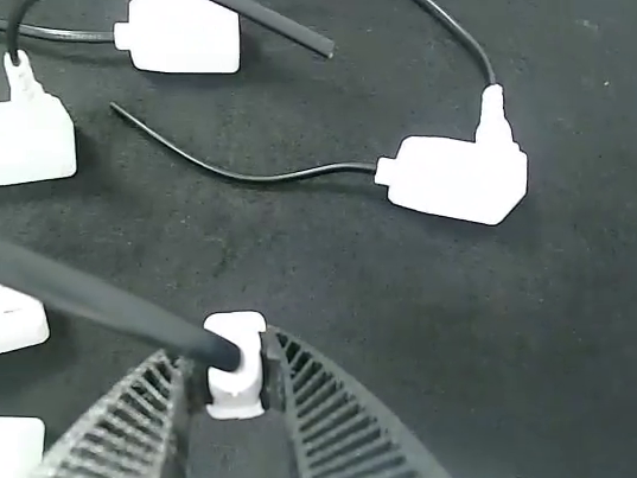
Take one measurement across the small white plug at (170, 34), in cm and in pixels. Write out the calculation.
True size ≈ 5.7 cm
Edge pixels: (114, 34), (239, 34)
Apparent size = 239 − 114 = 125 px
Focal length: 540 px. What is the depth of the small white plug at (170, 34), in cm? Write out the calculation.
Depth = focal length × true size ÷ apparent size = 540 × 5.7 ÷ 125 = 24.6 cm
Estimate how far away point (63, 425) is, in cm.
20.5
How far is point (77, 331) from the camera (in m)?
0.216
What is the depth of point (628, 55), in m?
0.257
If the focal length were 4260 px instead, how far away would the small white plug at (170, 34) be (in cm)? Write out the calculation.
Depth = focal length × true size ÷ apparent size = 4260 × 5.7 ÷ 125 = 194.3 cm
